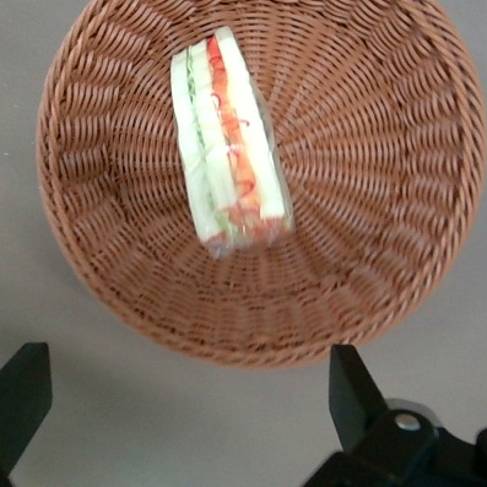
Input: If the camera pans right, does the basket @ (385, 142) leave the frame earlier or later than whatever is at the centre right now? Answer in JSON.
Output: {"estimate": "later"}
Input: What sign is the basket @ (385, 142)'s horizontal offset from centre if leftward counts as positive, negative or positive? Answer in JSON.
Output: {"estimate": "negative"}
